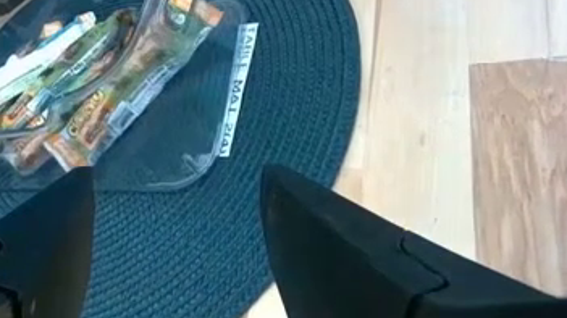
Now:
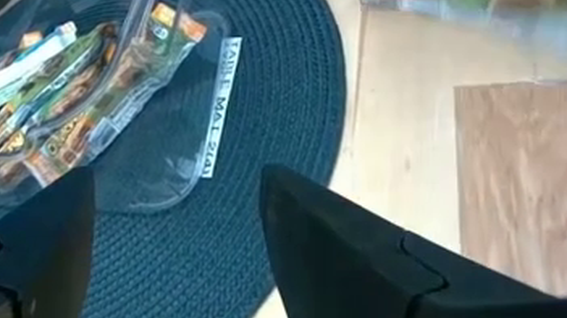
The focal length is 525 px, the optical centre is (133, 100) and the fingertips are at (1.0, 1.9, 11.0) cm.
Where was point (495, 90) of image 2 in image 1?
[510, 67]
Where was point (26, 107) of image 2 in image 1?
[46, 91]
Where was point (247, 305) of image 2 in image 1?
[264, 276]
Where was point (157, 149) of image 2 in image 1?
[175, 130]
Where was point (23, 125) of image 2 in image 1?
[43, 109]
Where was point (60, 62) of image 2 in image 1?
[79, 48]
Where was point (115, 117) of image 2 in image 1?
[134, 100]
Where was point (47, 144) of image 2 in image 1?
[69, 126]
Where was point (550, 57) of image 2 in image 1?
[563, 34]
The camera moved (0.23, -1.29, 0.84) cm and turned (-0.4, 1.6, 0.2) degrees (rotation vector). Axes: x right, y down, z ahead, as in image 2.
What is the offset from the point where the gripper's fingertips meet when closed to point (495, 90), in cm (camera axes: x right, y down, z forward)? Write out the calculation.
In image 1: (510, 67)
Lens distortion: small
Without the rotation = (510, 67) rotated by (0.4, -1.6, -0.2) degrees = (488, 63)
Disparity in y = 63 - 90 = -27 px
Pixels from centre = 63 - 100 = -37 px
Depth = (focal length * move down - pixels from centre * move ahead) / disparity = (525 * (-1.29) - (-37) * 0.84) / (-27) = (-677.25 - (-31.08)) / (-27) = -646.17 / (-27) = 23.9 cm
Right of the camera ~ 16.7 cm
Down from the camera ~ -0.5 cm
Offset = (right, down, depth) - fingertips = (16.7, -0.5, 23.9) - (1.0, 1.9, 11.0) = (15.7, -2.4, 12.9) cm
Is that point where the fingertips would close? no
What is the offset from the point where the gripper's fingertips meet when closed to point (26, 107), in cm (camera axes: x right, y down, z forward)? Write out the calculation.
In image 1: (46, 91)
Lens distortion: small
Without the rotation = (46, 91) rotated by (0.4, -1.6, -0.2) degrees = (31, 88)
Disparity in y = 88 - 107 = -19 px
Pixels from centre = 88 - 100 = -12 px
Depth = (focal length * move down - pixels from centre * move ahead) / disparity = (525 * (-1.29) - (-12) * 0.84) / (-19) = (-677.25 - (-10.08)) / (-19) = -667.17 / (-19) = 35.1 cm
Right of the camera = (x - centre x) * depth / focal length = (26 - 133) * 35.1 / 525 = -7.2 cm
Down from the camera = (y - centre y) * depth / focal length = (107 - 100) * 35.1 / 525 = 0.5 cm
Offset = (right, down, depth) - fingertips = (-7.2, 0.5, 35.1) - (1.0, 1.9, 11.0) = (-8.2, -1.4, 24.1) cm
Is that point where the fingertips would close? no
